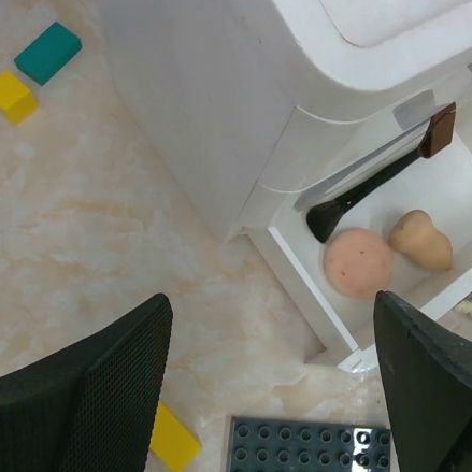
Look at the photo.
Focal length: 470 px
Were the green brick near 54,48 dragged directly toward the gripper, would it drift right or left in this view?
Right.

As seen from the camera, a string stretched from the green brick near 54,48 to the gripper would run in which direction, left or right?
Right.

